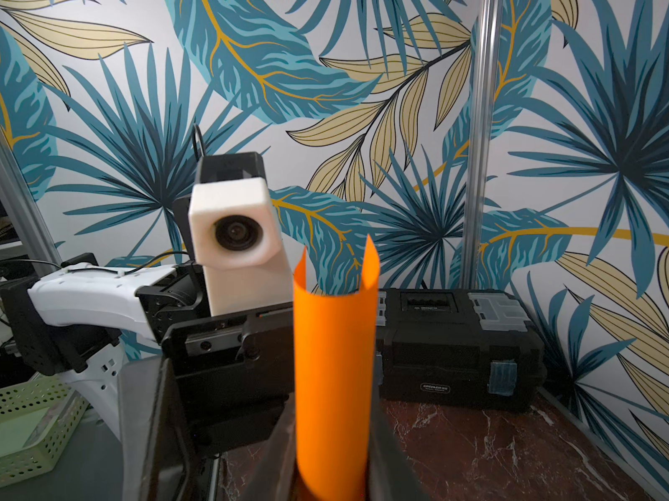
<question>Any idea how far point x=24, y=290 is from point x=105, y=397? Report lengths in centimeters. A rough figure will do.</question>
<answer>16 centimeters.</answer>
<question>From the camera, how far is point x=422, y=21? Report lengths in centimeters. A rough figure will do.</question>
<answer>60 centimeters.</answer>
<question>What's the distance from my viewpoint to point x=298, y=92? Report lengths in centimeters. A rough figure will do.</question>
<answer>59 centimeters.</answer>
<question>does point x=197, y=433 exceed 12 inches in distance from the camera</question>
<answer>No.</answer>
